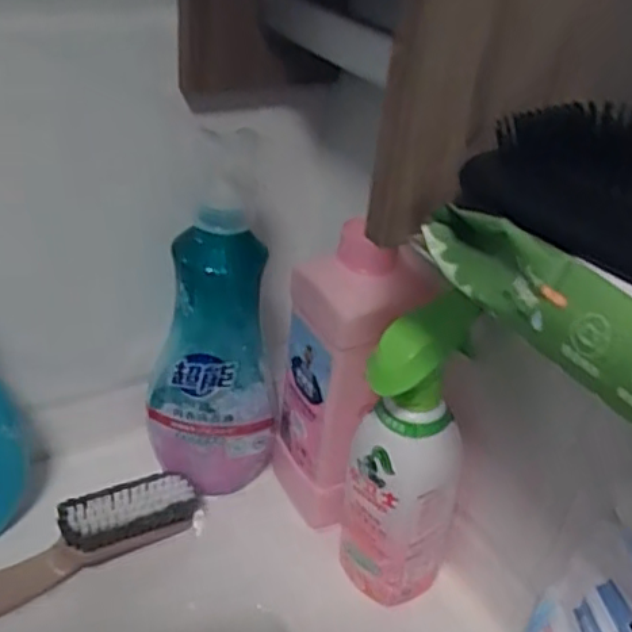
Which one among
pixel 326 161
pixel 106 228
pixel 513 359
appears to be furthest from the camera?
pixel 106 228

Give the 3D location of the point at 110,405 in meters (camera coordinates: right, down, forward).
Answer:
(-0.176, 0.077, 0.661)

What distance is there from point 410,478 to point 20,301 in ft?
2.167

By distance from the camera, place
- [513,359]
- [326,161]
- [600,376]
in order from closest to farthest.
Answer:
[600,376]
[513,359]
[326,161]

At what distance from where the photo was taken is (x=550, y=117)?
1.118 feet

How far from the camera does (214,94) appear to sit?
542mm

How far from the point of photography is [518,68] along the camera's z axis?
13.69 inches

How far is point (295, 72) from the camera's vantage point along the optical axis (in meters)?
0.554

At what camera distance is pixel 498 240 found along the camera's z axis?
0.305 m

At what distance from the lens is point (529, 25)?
33.6 cm

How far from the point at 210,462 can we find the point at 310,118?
276mm

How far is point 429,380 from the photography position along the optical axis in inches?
17.81

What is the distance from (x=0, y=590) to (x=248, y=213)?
0.309 meters

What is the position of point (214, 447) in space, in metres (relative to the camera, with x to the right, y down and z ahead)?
(-0.078, 0.101, 0.593)

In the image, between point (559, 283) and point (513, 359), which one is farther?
point (513, 359)

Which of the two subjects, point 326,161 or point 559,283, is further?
point 326,161

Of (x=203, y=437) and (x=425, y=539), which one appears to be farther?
(x=203, y=437)

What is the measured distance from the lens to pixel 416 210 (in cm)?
36.0

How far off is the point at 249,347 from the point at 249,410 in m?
0.051

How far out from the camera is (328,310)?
20.57 inches

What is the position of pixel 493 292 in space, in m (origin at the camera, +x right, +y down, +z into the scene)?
(0.068, -0.009, 0.301)

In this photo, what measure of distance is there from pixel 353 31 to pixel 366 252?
0.614 ft

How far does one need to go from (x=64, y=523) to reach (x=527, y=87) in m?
0.402
